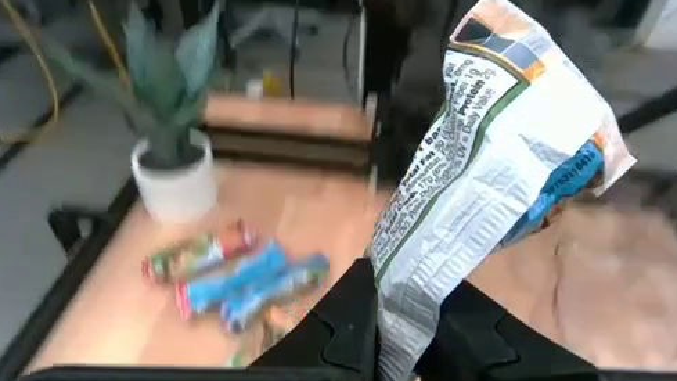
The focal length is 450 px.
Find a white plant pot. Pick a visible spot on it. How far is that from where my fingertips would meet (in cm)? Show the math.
Where the fingertips would meet: at (375, 277), depth ~ 11.0 cm
White plant pot: at (177, 191), depth ~ 53.6 cm
Forward = object depth - fingertip depth = 53.6 - 11.0 = 42.6 cm
Right of the fingertips ~ -19.7 cm
Down from the fingertips ~ -2.7 cm
Distance = sqrt(forward**2 + right**2 + down**2) = sqrt(42.6**2 + (-19.7)**2 + (-2.7)**2) = 47.0 cm
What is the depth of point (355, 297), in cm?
8.1
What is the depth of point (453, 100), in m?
0.089
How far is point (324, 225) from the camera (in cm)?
58.0
